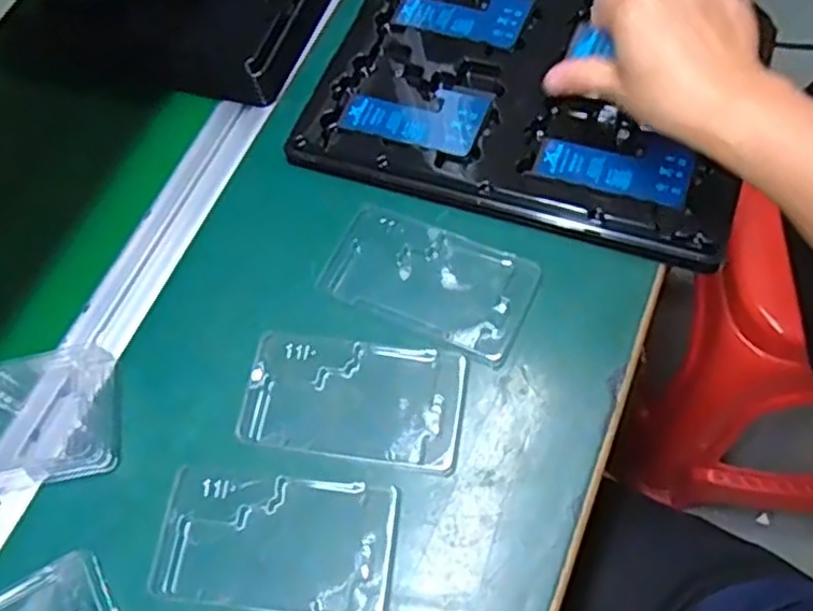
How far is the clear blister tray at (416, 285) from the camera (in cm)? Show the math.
Edge pixels: (341, 240), (524, 318)
Real size ~ 12.6 cm
Apparent size = sqrt((524 - 341)**2 + (318 - 240)**2) = 199 px
Focal length ~ 740 px
Distance = focal length * real size / apparent size = 740 * 12.6 / 199 = 46.9 cm
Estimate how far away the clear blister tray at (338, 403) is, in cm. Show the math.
Edge pixels: (246, 384), (462, 418)
Real size ~ 12.9 cm
Apparent size = sqrt((462 - 246)**2 + (418 - 384)**2) = 219 px
Distance = focal length * real size / apparent size = 740 * 12.9 / 219 = 43.6 cm
